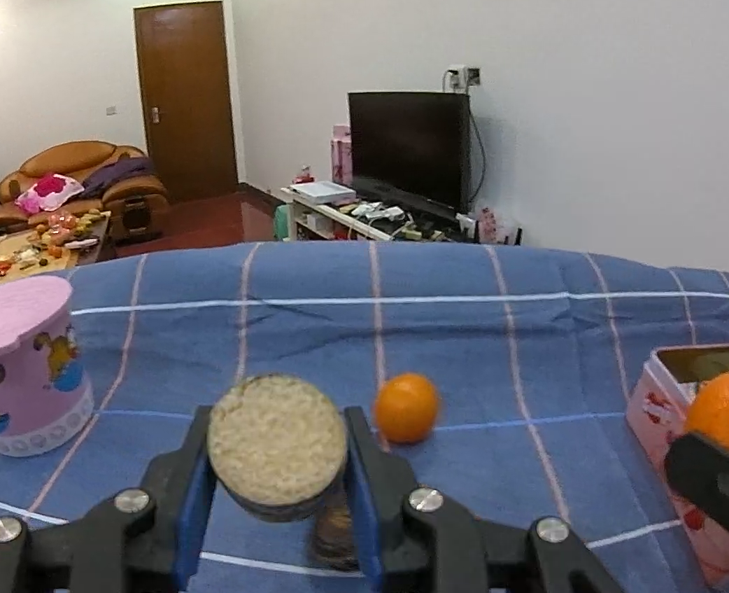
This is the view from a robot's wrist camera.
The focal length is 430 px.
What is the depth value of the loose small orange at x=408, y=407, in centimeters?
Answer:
22.0
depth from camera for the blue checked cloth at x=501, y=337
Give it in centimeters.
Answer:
28.0
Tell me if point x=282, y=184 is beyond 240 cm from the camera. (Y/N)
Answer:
Y
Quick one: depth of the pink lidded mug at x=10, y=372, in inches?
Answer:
6.5
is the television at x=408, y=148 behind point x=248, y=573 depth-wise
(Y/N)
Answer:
Y
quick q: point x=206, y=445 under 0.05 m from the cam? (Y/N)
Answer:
N
